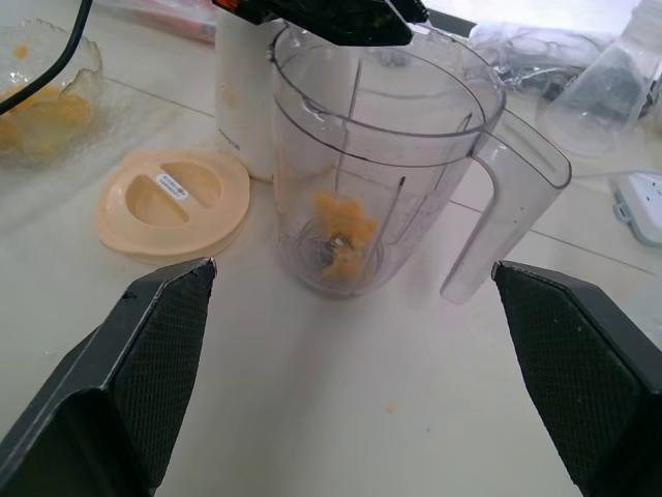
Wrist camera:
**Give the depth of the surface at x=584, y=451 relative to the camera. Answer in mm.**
From where the picture was taken, the surface at x=584, y=451 is about 66 millimeters away.

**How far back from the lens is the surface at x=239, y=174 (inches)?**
The z-distance from the camera to the surface at x=239, y=174 is 15.2 inches.

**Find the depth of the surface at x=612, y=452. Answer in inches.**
The range from the camera to the surface at x=612, y=452 is 2.4 inches.

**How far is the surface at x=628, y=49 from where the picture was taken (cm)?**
The camera is separated from the surface at x=628, y=49 by 45.7 centimeters.

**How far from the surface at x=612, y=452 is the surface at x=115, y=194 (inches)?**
Taking depth into account, the surface at x=115, y=194 and the surface at x=612, y=452 are 14.5 inches apart.

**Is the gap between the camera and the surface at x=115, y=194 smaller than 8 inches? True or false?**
false

